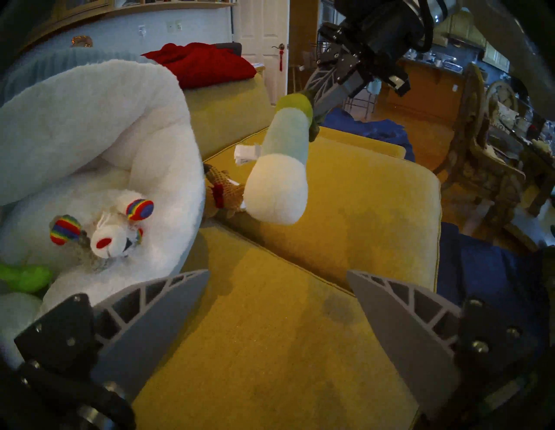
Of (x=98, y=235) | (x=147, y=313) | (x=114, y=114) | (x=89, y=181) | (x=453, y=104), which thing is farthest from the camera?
(x=453, y=104)

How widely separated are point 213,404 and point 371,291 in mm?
255

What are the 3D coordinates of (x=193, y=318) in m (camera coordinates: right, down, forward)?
(-0.121, 0.149, 0.290)

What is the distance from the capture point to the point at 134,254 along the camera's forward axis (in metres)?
0.24

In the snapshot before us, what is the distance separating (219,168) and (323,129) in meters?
0.58

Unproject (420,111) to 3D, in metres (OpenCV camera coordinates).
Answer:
(2.528, -1.841, 3.325)

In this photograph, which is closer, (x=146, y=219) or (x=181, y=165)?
(x=146, y=219)

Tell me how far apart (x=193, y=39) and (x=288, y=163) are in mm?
2602

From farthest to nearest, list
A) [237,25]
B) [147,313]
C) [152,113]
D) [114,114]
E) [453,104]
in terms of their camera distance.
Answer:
[453,104] > [237,25] > [152,113] > [114,114] > [147,313]

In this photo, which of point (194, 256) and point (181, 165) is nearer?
point (181, 165)

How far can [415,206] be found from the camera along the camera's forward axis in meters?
0.51

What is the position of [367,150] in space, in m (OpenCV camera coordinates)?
(0.314, -0.226, 0.712)

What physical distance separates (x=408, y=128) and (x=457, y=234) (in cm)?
228.7

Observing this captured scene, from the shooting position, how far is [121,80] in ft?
0.73

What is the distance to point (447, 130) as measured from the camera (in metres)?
2.98

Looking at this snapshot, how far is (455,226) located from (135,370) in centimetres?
183.9

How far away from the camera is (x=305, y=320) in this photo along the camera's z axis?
295 millimetres

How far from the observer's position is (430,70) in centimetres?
285.8

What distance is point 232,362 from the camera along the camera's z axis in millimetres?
249

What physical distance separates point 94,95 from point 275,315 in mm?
373

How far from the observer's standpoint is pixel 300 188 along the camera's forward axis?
177 millimetres

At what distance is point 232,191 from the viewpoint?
42.1cm

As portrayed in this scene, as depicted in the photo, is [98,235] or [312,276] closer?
[98,235]
